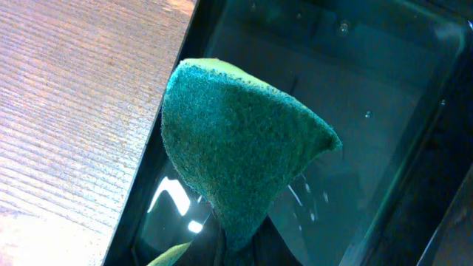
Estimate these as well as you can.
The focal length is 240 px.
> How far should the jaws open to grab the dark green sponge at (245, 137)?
5.1 centimeters
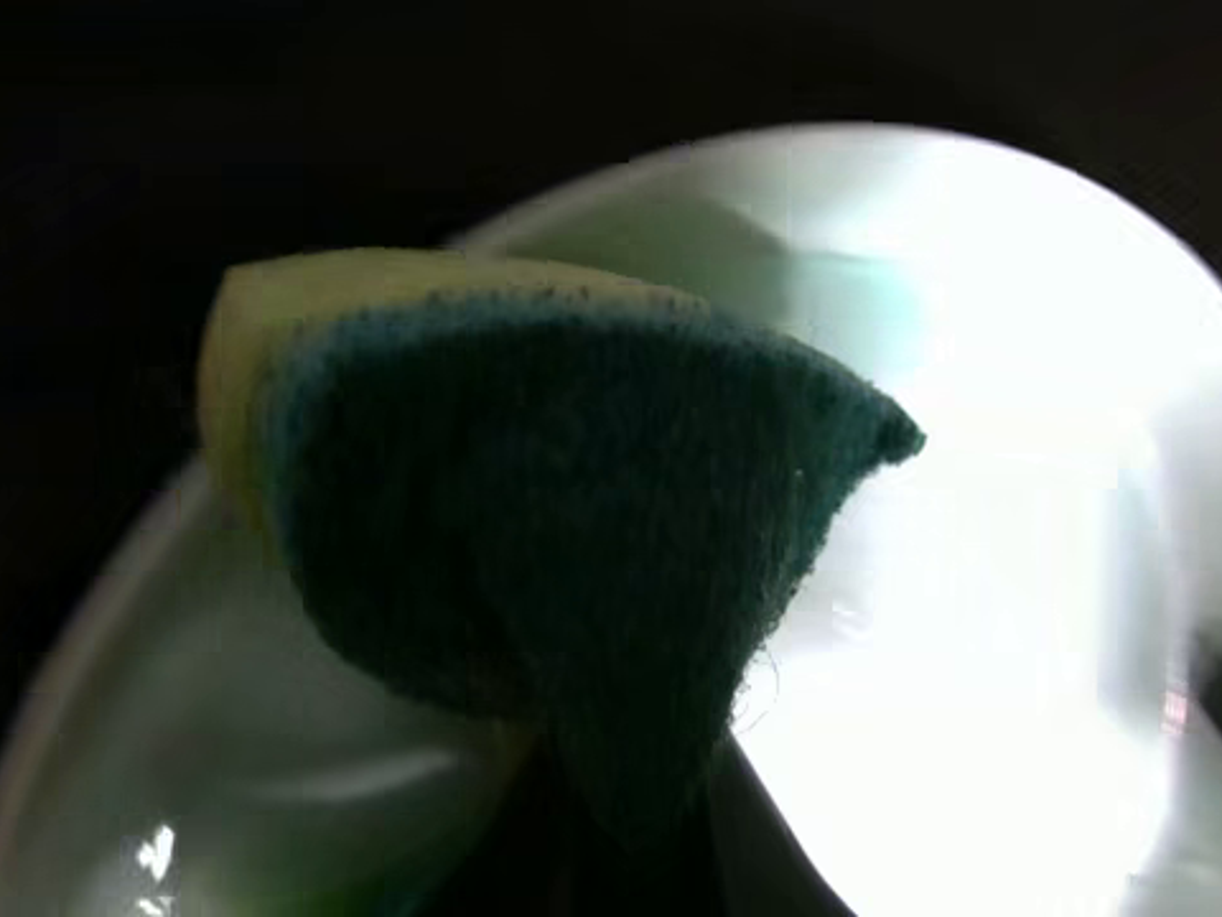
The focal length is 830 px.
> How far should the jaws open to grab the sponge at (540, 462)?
6.5 centimeters
